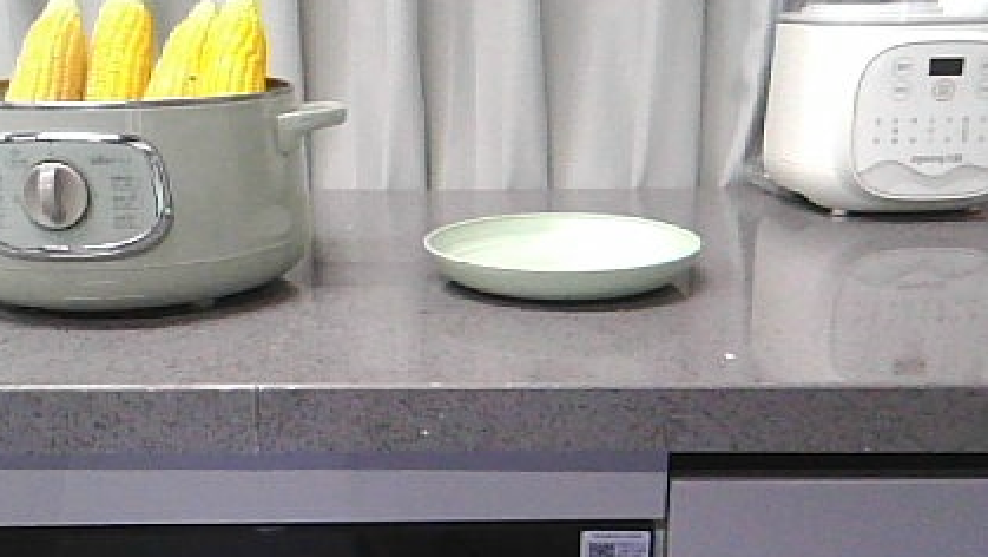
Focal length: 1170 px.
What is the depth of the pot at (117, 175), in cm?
71.0
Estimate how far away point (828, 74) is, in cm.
102.5
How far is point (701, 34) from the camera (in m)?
1.195
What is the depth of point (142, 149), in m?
0.704
